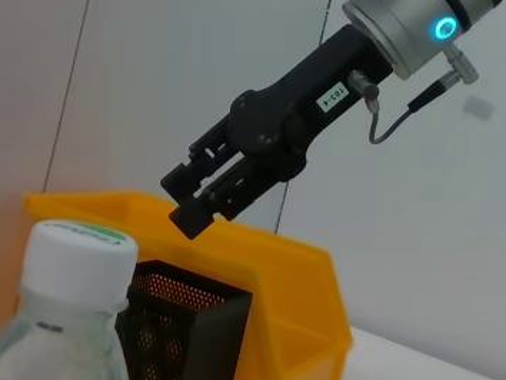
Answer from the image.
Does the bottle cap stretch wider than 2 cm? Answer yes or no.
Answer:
Yes
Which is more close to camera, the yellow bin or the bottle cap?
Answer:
The bottle cap
